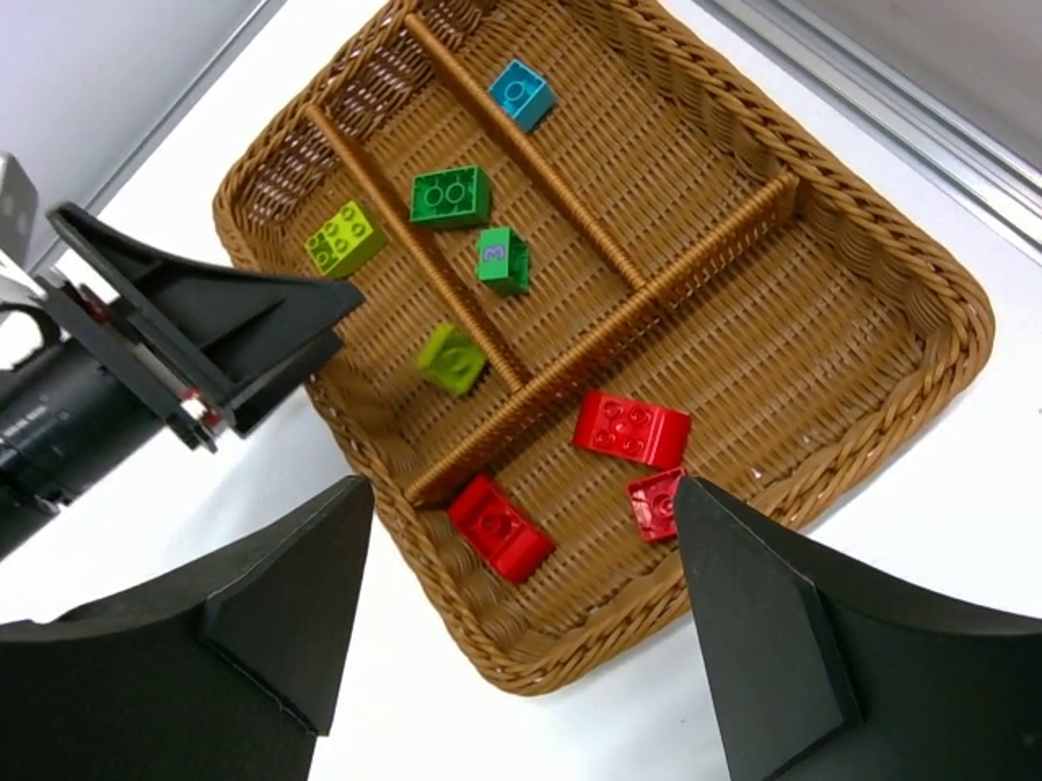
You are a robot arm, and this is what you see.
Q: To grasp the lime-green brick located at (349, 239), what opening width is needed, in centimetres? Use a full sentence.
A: The width across the lime-green brick located at (349, 239) works out to 4.8 cm.
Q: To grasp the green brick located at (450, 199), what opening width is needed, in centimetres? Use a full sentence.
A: The width across the green brick located at (450, 199) works out to 3.8 cm.
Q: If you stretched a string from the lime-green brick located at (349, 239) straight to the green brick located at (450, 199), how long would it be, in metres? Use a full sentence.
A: The lime-green brick located at (349, 239) and the green brick located at (450, 199) are 0.077 m apart.
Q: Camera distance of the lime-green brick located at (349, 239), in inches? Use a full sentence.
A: The lime-green brick located at (349, 239) has a depth from the camera of 17.0 in.
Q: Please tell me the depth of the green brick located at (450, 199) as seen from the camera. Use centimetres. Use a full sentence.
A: The distance from the camera to the green brick located at (450, 199) is 40.9 cm.
